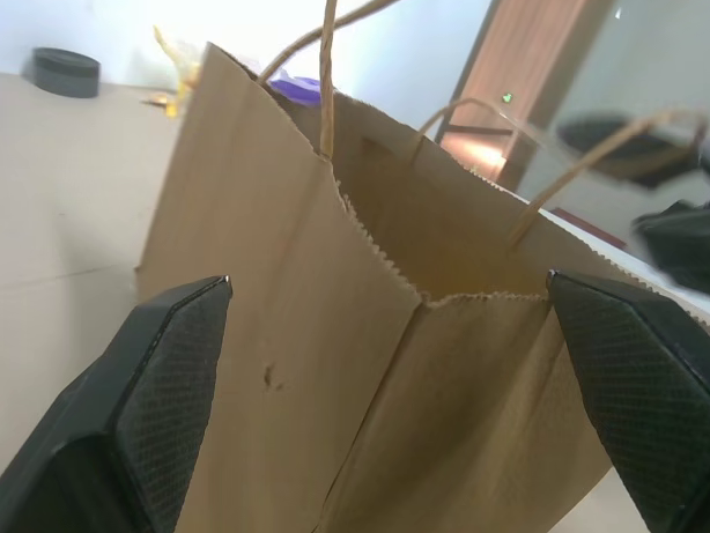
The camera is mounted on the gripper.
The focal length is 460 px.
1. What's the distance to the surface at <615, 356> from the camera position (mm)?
It's about 76 mm away.
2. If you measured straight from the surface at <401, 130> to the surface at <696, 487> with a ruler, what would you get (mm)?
About 210 mm apart.
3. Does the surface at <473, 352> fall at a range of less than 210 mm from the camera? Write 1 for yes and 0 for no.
1
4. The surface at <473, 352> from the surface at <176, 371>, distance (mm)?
Roughly 55 mm in a straight line.
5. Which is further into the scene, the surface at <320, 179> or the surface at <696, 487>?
It would be the surface at <320, 179>.
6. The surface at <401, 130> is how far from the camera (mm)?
That's 243 mm.
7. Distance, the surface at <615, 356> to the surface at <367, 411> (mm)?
Roughly 45 mm.
